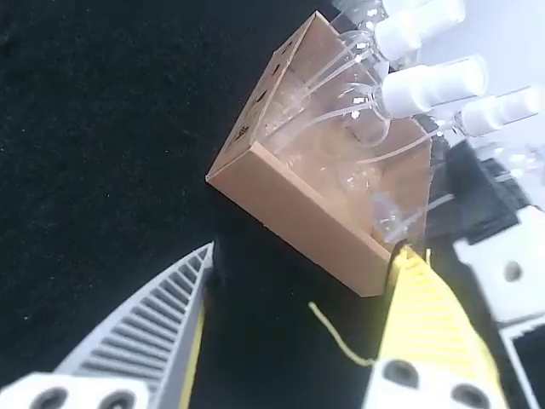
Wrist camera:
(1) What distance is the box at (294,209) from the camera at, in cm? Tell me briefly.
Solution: Close to 23.4 centimetres.
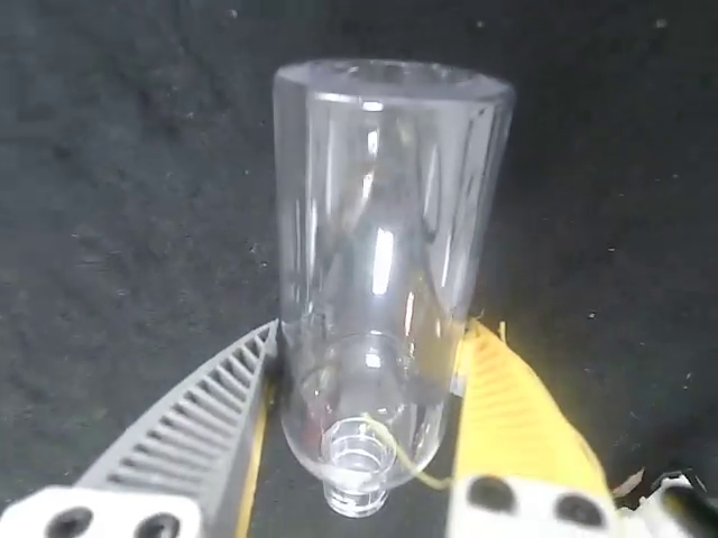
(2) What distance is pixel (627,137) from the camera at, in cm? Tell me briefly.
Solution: Close to 15.0 centimetres.
